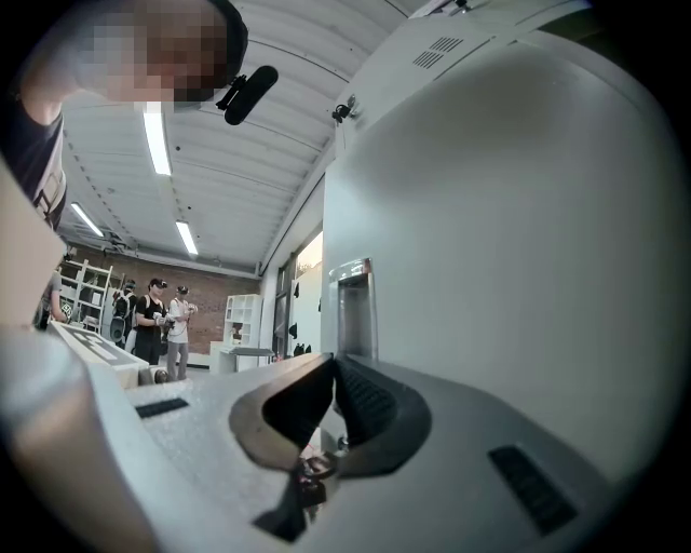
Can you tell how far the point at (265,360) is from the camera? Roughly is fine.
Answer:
around 281 centimeters
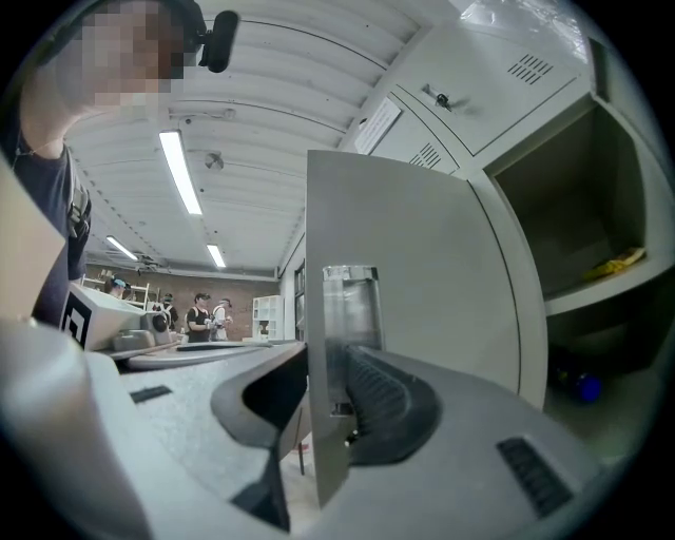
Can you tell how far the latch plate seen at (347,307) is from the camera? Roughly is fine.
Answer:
around 12 centimeters
